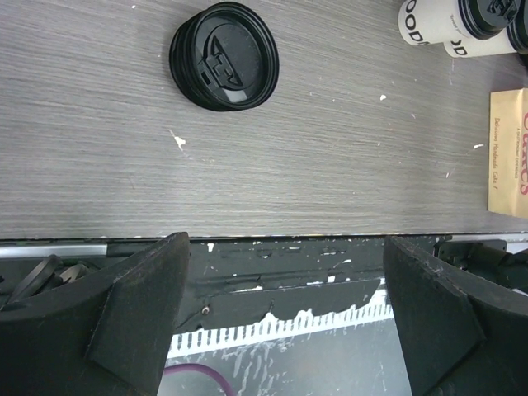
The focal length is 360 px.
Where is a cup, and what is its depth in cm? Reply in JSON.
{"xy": [436, 21], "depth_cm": 42.9}
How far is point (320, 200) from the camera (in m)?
0.460
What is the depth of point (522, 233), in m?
0.720
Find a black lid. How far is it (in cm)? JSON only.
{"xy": [224, 57], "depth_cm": 32.1}
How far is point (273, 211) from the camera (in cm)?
42.9
